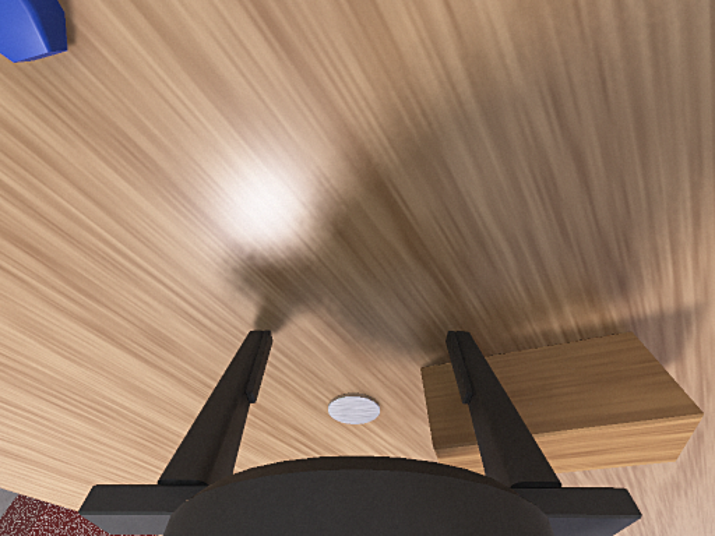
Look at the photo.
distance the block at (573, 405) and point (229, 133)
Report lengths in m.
roughly 0.135 meters
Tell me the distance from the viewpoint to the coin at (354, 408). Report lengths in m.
roughly 0.155 meters
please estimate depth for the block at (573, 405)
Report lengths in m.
roughly 0.108 meters
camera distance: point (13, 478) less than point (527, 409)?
no
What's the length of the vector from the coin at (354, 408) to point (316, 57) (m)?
roughly 0.142 meters
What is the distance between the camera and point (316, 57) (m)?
roughly 0.071 meters
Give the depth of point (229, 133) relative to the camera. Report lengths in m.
roughly 0.081 meters
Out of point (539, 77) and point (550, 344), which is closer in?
point (539, 77)
